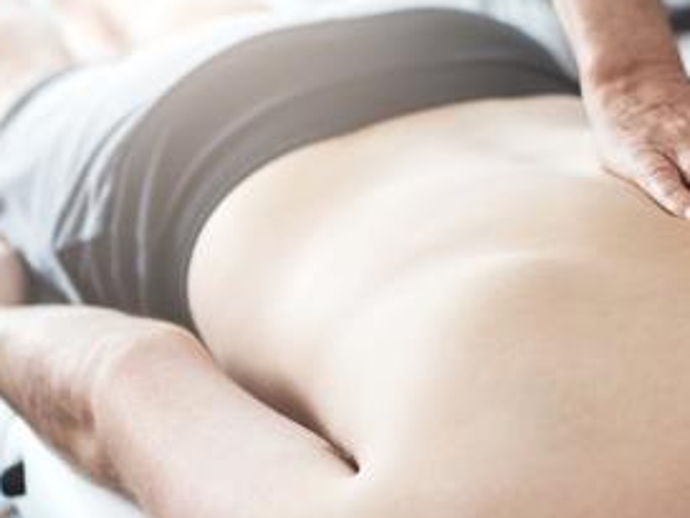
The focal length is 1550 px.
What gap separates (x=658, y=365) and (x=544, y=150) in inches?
15.3

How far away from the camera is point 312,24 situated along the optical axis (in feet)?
4.88

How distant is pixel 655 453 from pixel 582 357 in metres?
0.08

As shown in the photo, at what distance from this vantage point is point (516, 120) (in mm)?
1391

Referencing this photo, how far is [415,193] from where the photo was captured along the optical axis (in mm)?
1204

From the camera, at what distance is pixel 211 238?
1304 mm

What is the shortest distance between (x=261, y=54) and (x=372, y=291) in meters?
0.42

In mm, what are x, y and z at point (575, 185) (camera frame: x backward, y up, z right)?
(-1133, 54, 169)

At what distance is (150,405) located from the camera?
1062mm

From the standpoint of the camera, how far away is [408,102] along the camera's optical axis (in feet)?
4.64

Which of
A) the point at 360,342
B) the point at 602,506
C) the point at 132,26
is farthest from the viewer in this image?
the point at 132,26

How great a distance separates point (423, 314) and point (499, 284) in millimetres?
55

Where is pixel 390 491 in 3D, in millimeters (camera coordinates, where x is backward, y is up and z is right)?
(-888, -131, 26)

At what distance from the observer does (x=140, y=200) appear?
1.38m

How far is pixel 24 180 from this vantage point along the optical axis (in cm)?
155

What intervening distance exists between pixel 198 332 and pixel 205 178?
0.46 ft

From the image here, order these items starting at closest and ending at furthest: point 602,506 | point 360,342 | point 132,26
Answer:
point 602,506 → point 360,342 → point 132,26

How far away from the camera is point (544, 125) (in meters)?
1.37

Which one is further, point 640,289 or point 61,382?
point 61,382

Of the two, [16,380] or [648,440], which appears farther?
[16,380]

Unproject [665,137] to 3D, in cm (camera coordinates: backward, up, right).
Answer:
(-113, 9, 24)

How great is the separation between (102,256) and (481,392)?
0.57m

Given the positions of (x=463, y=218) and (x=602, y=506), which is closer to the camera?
(x=602, y=506)
